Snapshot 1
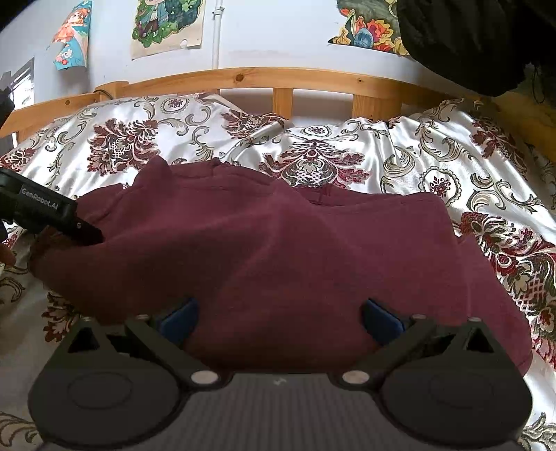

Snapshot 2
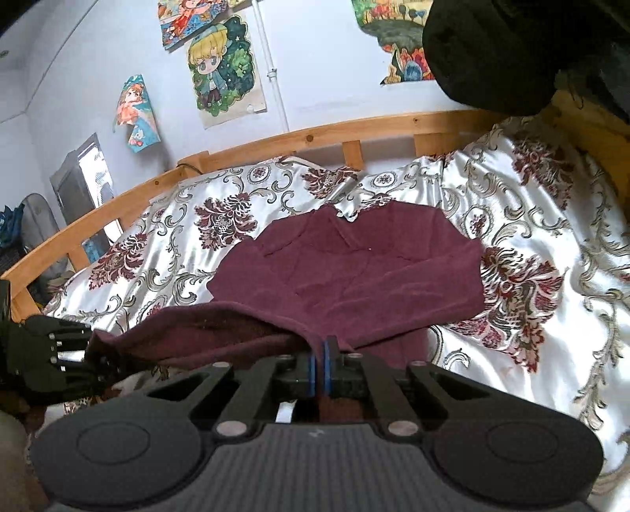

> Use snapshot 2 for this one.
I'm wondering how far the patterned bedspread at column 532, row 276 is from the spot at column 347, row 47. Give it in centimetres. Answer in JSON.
{"answer_cm": 73.3}
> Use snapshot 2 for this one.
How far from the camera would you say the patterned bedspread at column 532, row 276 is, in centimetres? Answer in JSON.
{"answer_cm": 26.6}
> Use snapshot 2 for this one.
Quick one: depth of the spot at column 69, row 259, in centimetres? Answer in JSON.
{"answer_cm": 52.9}
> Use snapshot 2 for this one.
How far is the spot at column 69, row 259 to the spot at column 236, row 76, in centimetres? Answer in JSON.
{"answer_cm": 72.4}
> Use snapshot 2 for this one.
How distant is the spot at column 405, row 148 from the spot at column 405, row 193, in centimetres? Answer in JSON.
{"answer_cm": 21.8}
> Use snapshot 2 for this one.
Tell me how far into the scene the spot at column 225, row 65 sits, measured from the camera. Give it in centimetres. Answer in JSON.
{"answer_cm": 73.3}
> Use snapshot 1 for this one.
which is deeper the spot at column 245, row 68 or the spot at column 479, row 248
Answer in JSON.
{"answer": "spot at column 245, row 68"}
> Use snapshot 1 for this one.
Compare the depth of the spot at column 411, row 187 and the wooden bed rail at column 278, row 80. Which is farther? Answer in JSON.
{"answer": "wooden bed rail at column 278, row 80"}
